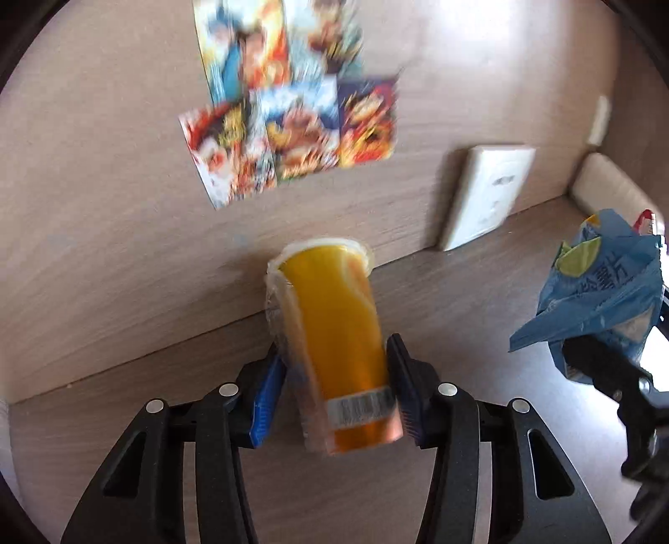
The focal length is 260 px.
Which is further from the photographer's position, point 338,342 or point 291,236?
point 291,236

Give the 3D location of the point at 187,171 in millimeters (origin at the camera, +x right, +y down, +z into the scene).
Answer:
(-79, -58, 113)

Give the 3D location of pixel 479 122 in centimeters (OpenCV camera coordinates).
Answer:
(11.9, -12.9, 15.9)

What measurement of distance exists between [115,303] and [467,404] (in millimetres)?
214

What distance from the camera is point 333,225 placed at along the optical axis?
18.0cm

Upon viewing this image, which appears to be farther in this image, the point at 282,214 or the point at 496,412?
the point at 282,214

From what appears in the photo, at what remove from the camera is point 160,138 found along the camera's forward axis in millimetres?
92

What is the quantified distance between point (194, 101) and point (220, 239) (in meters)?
0.088

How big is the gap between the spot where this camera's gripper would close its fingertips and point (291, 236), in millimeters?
82

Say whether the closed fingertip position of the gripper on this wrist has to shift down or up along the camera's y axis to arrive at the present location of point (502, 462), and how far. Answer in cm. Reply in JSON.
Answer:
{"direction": "down", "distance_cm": 1.7}

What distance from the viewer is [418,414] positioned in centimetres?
6.5

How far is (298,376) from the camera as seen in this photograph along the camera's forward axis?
9.4 centimetres

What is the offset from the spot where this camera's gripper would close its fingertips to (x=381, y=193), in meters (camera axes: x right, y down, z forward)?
(0.033, -0.097, 0.047)

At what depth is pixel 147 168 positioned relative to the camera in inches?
3.89

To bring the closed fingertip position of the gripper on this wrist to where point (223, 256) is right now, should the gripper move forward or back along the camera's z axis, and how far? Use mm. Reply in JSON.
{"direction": "forward", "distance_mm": 29}

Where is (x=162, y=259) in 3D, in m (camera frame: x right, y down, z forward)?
(-0.114, -0.013, 0.141)

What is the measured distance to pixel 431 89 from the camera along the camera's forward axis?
0.427ft

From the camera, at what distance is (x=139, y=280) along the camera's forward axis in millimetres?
139

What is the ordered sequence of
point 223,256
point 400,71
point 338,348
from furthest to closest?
point 223,256
point 400,71
point 338,348

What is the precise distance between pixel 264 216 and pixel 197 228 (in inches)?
1.71

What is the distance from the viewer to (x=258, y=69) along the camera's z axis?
8.9 centimetres

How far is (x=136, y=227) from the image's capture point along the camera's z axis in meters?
0.118

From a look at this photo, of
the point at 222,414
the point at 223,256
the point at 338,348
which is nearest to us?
the point at 222,414

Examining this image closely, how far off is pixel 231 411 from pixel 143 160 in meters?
0.125

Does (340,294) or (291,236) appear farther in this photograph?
(291,236)

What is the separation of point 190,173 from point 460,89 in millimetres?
190

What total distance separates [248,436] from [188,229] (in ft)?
0.418
